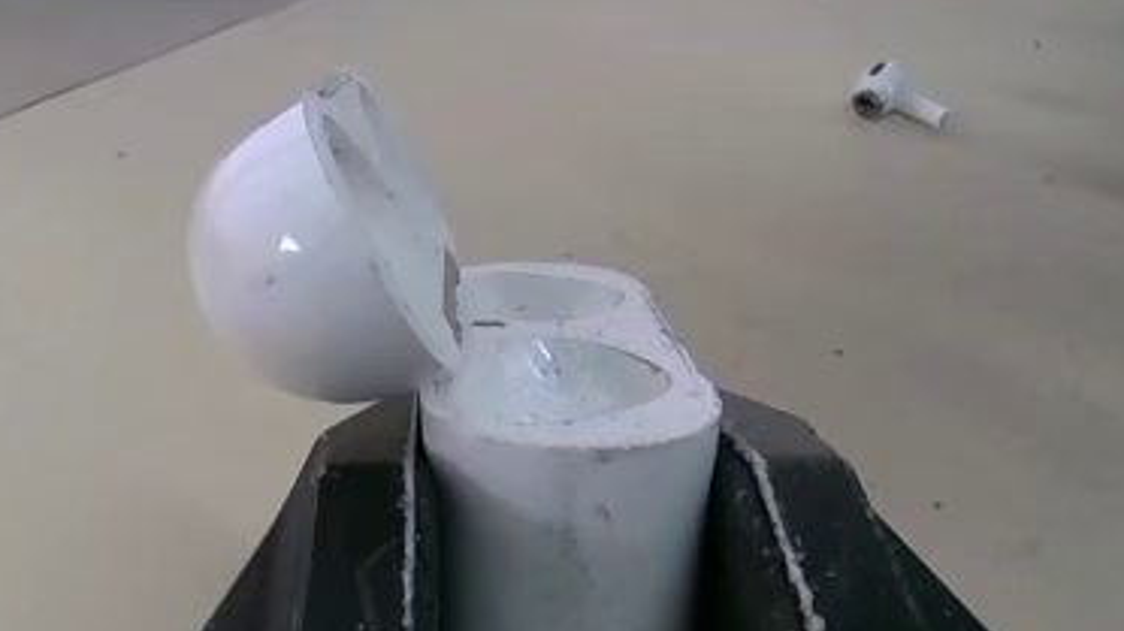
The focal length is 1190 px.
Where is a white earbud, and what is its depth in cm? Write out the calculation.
Position in the image: (883, 95)
Endpoints: (853, 88), (928, 98)
Size in pixels = √((928 − 853)² + (98 − 88)²) = 76 px
Real size ≈ 2.1 cm
Depth = focal length × real size ÷ size in pixels = 1190 × 2.1 ÷ 76 = 32.9 cm
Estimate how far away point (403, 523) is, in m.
0.072
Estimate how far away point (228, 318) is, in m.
0.077
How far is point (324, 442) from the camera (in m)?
0.083
